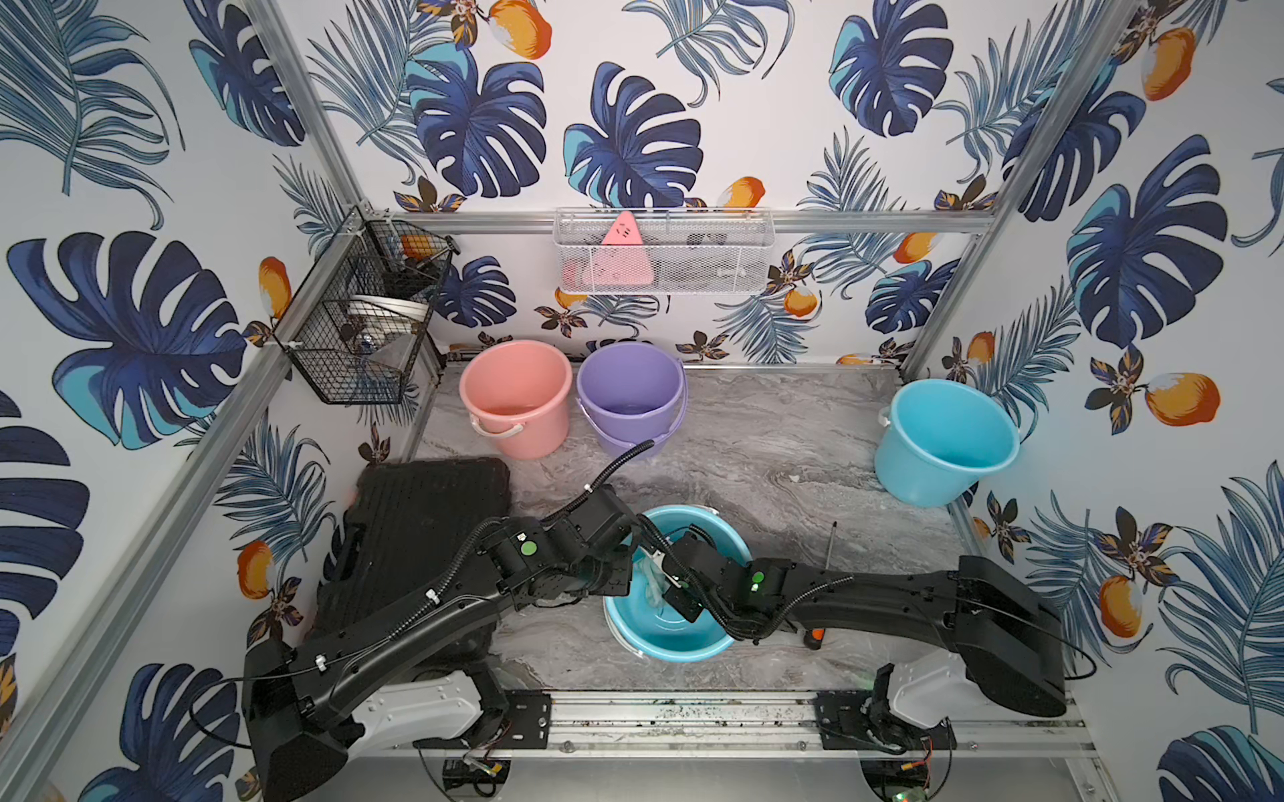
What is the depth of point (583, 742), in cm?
74.7
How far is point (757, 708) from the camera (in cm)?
77.7
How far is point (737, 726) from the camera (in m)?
0.77
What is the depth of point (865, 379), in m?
1.22
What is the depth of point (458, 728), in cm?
61.8
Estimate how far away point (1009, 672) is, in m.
0.42
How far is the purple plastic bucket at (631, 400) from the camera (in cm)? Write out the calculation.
True size ≈ 21.2 cm
Opposite edges: (575, 400), (687, 400)
Size in the image = 687 - 575 = 112 px
Focal length ≈ 500 px
Depth = focal length × true size / size in the image = 500 × 21.2 / 112 = 94.6 cm
